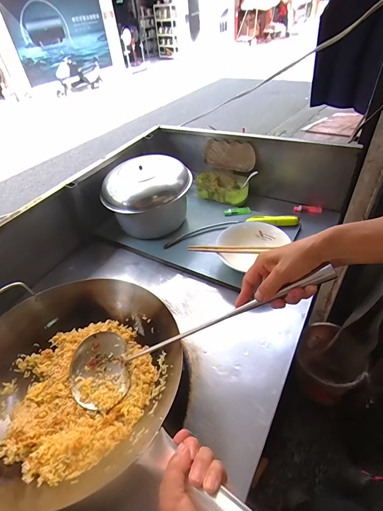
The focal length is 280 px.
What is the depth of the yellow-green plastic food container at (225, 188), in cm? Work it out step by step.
Opposite edges: (195, 181), (248, 192)
Actual size ≈ 17.6 cm
Size in pixels = √((248 − 195)² + (192 − 181)²) = 54 px
Distance from the camera = focal length × actual size / size in pixels = 280 × 17.6 / 54 = 91.3 cm
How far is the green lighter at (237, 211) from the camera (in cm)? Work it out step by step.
Opposite edges: (224, 212), (250, 210)
Actual size ≈ 8.2 cm
Size in pixels = √((250 − 224)² + (212 − 210)²) = 26 px
Distance from the camera = focal length × actual size / size in pixels = 280 × 8.2 / 26 = 88.3 cm
